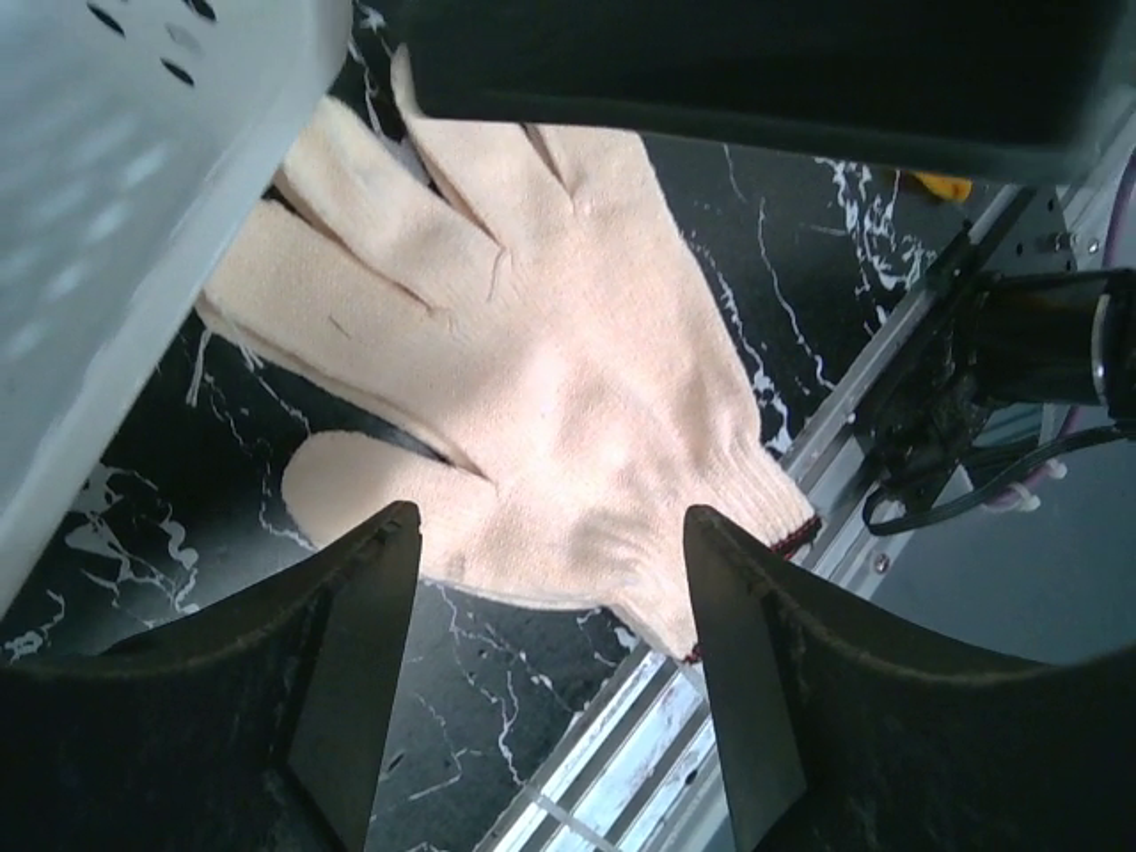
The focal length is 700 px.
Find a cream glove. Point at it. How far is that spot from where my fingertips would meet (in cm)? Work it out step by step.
Where the fingertips would meet: at (551, 519), depth ≈ 14.9 cm
Cream glove: at (529, 323), depth ≈ 20.4 cm
Ahead = object depth - fingertip depth = 20.4 - 14.9 = 5.5 cm
Right of the fingertips ≈ -0.6 cm
Down from the fingertips ≈ -5.0 cm
Distance = sqrt(ahead^2 + right^2 + down^2) = sqrt(5.5^2 + (-0.6)^2 + (-5.0)^2) = 7.5 cm
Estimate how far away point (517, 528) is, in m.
0.21
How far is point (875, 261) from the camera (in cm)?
31.4
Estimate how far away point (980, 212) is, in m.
0.36
